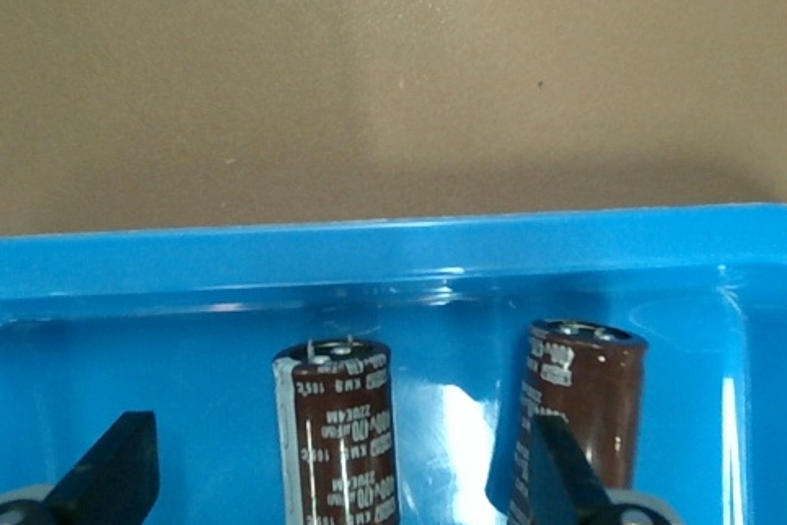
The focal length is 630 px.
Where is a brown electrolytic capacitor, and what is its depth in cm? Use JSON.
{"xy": [333, 383], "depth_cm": 14.6}
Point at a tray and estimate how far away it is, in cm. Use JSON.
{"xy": [4, 349], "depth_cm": 17.2}
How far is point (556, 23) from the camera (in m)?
0.179
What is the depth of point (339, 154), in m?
0.177
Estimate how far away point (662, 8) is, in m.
0.180
